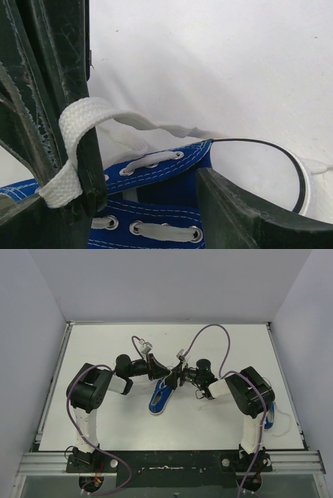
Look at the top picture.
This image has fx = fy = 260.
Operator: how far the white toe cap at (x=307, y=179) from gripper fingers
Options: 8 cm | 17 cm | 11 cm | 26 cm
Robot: 11 cm
